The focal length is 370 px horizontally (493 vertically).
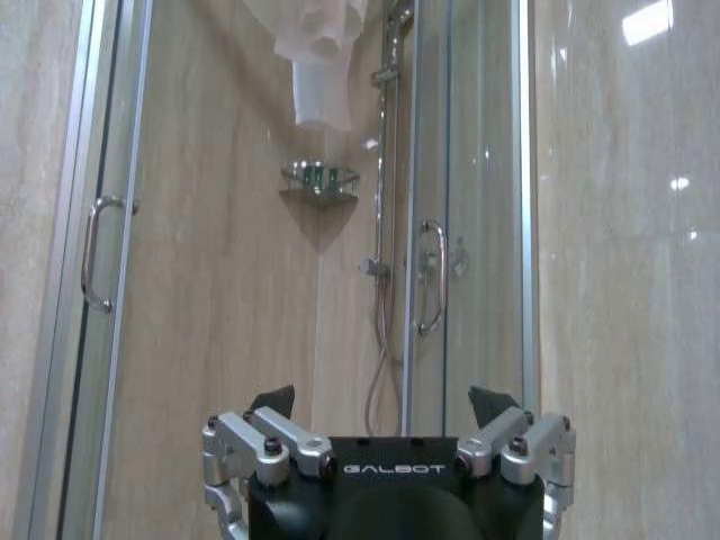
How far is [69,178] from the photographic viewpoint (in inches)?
36.90

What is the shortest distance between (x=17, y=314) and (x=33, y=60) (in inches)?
18.83

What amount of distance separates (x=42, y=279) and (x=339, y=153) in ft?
3.32

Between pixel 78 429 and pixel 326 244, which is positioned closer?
pixel 78 429

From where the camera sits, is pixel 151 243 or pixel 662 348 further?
pixel 151 243

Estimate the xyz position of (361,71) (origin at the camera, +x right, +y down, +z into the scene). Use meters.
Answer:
(-0.009, -0.613, 1.474)

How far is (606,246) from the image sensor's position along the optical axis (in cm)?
81.7

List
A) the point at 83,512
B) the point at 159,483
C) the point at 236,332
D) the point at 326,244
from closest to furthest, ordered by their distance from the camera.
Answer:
1. the point at 83,512
2. the point at 159,483
3. the point at 236,332
4. the point at 326,244

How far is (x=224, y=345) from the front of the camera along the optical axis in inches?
48.43

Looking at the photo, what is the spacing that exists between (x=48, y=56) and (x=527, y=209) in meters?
1.25

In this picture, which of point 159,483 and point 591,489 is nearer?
point 591,489

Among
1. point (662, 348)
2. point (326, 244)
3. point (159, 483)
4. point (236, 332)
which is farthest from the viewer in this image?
point (326, 244)

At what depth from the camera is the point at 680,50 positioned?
772mm

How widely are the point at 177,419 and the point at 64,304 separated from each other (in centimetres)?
38.4

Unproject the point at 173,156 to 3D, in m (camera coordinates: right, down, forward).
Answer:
(-0.594, -0.276, 1.143)

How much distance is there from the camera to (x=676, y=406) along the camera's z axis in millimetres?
705

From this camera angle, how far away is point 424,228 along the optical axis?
67.1 cm

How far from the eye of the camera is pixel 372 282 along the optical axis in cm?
131.5

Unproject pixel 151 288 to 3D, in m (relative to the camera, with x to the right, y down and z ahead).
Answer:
(-0.626, 0.030, 1.077)

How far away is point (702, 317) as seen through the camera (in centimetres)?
69.6

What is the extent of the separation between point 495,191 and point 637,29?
1.300ft

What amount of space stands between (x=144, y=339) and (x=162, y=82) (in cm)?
58.9

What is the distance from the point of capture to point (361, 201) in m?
1.41
